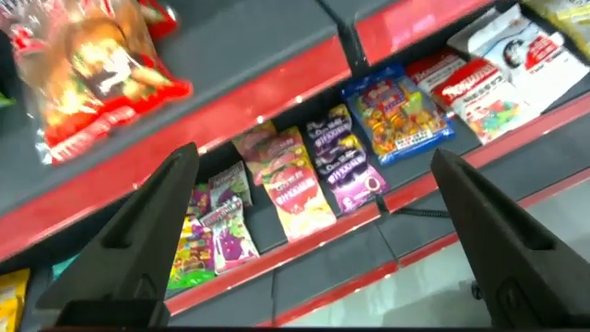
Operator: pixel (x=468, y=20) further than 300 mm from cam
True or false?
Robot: true
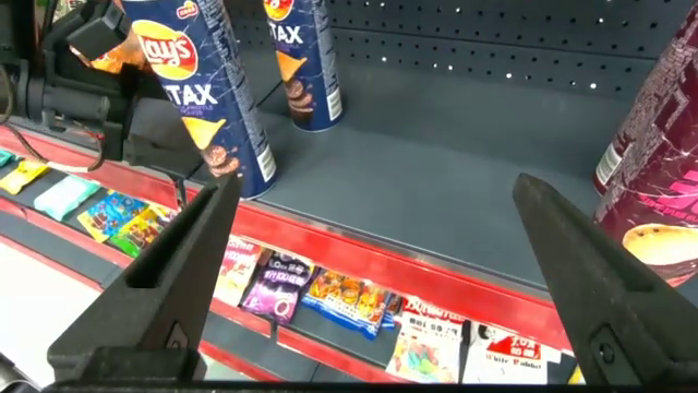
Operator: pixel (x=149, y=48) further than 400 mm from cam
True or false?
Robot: false
